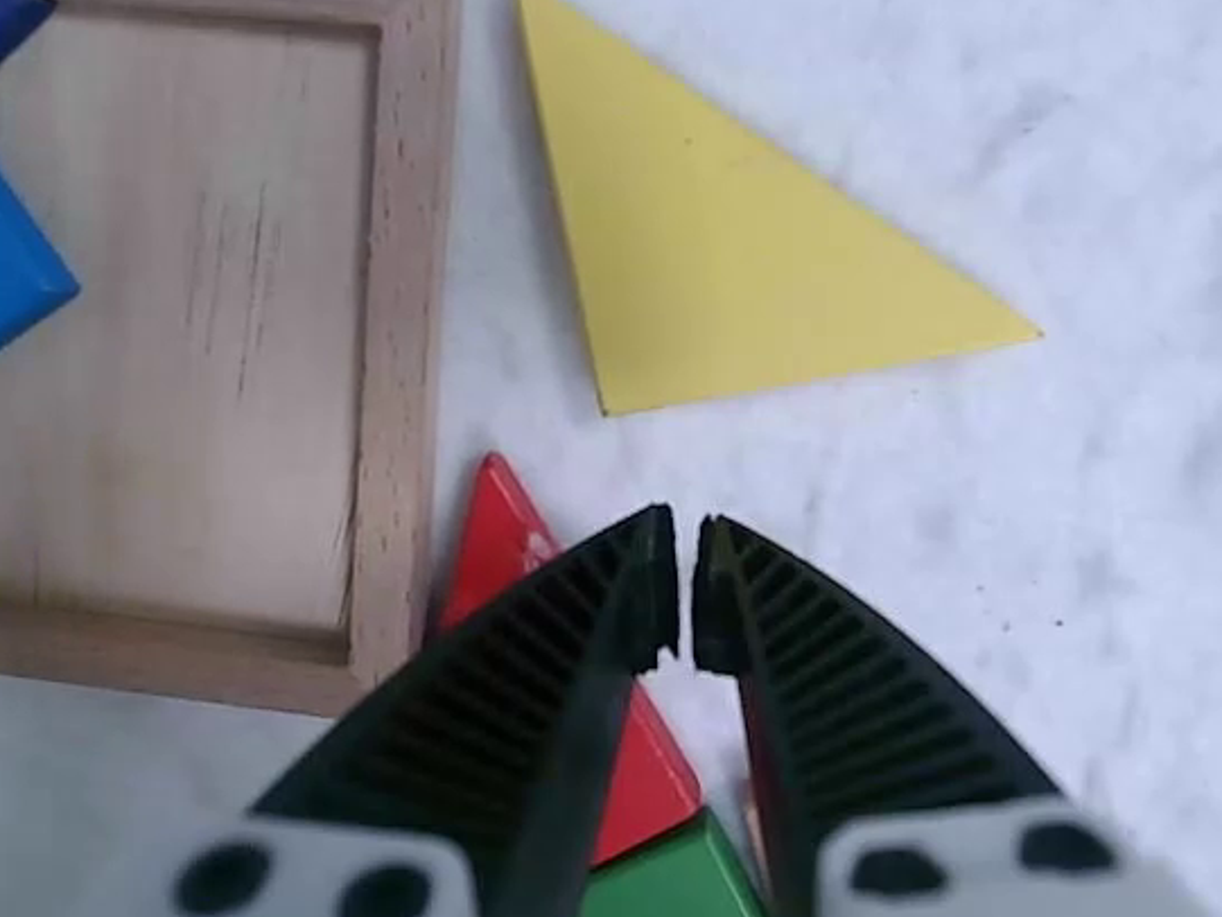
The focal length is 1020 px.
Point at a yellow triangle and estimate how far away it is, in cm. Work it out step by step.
Position in the image: (726, 233)
Edge pixels: (601, 410), (780, 149)
Apparent size = sqrt((780 - 601)**2 + (410 - 149)**2) = 316 px
Actual size ~ 4.9 cm
Distance = focal length * actual size / apparent size = 1020 * 4.9 / 316 = 15.8 cm
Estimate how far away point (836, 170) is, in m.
0.16
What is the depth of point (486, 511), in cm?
16.4
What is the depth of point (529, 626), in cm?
10.6
